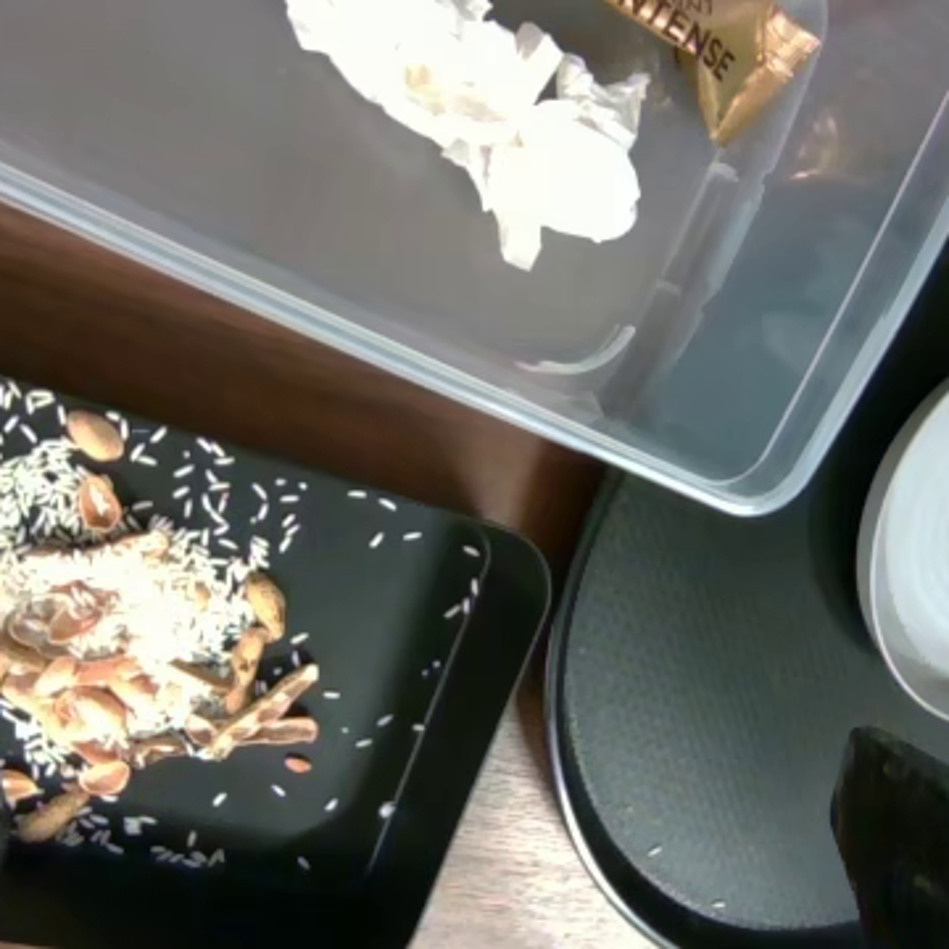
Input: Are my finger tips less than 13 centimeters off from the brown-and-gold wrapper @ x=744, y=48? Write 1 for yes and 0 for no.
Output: 0
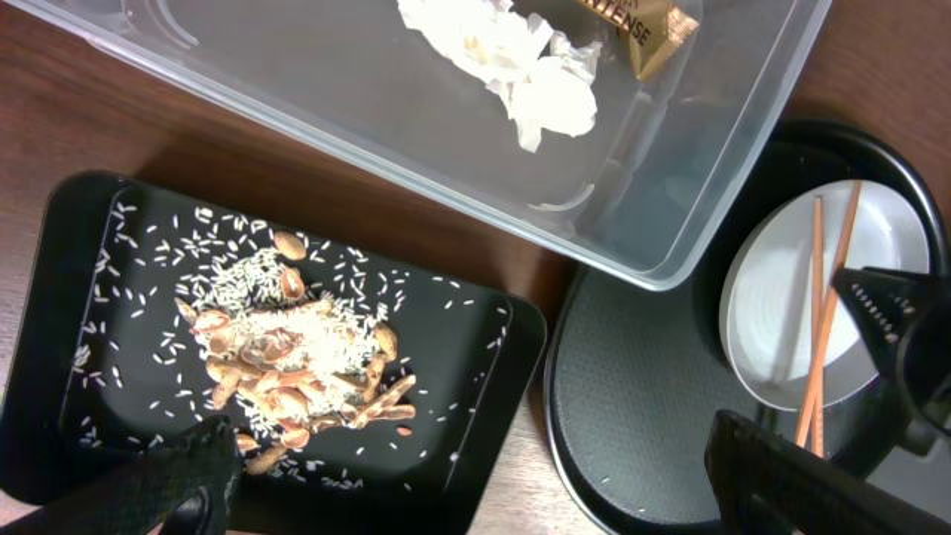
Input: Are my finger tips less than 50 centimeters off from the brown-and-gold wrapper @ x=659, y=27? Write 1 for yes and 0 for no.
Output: 1
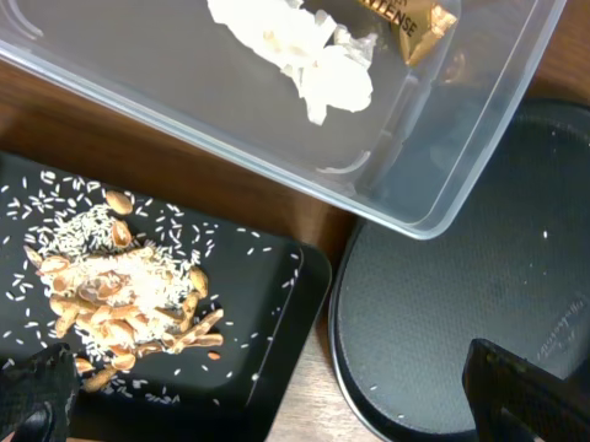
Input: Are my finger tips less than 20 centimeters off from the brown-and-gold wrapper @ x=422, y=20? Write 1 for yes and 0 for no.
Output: 0
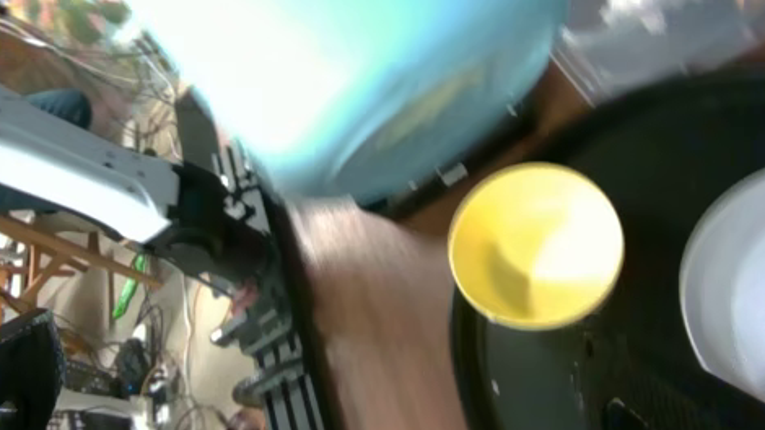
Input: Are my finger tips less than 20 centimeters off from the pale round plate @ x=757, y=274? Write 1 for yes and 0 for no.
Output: 0
